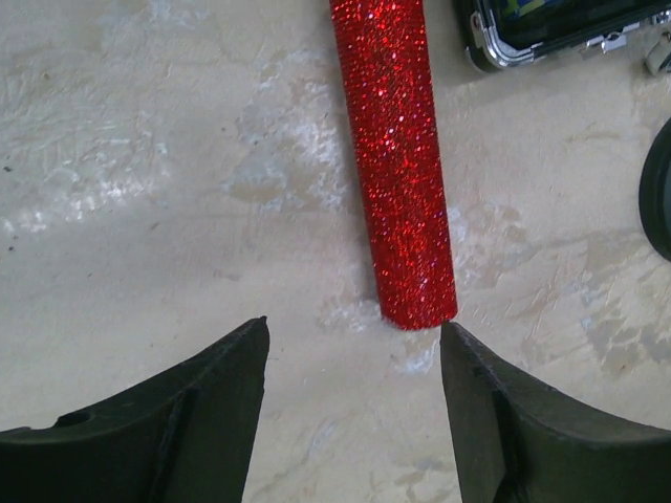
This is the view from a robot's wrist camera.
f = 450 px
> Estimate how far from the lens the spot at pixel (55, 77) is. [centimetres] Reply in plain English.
20.2 centimeters or so.
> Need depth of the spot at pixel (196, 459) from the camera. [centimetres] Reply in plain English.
I'd estimate 8.9 centimeters.
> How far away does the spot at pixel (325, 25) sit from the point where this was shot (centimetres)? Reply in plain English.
21.0 centimeters or so.
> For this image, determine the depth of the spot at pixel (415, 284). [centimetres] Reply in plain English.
Looks like 20.6 centimeters.
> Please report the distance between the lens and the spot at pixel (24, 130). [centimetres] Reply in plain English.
Roughly 20.5 centimeters.
